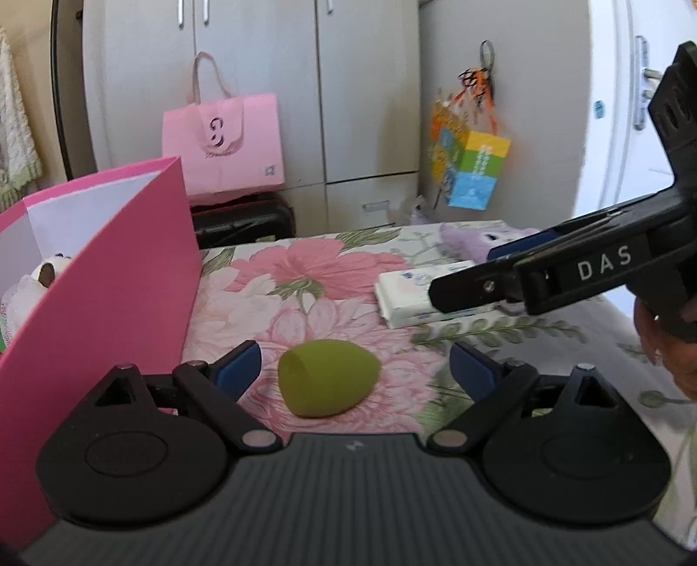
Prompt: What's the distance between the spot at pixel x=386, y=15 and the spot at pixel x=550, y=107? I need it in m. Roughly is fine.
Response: The spot at pixel x=550, y=107 lies at a distance from the spot at pixel x=386, y=15 of about 0.62 m.

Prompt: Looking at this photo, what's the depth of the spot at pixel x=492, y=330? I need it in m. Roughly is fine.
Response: The estimated depth of the spot at pixel x=492, y=330 from the camera is 0.21 m.

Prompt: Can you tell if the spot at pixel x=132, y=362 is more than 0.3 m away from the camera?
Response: no

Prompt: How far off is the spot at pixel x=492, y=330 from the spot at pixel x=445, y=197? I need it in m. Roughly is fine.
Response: In the real scene, the spot at pixel x=445, y=197 and the spot at pixel x=492, y=330 are separated by 0.61 m, point to point.

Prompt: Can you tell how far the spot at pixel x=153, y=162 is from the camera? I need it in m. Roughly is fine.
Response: Looking through the camera, the spot at pixel x=153, y=162 is about 0.23 m away.

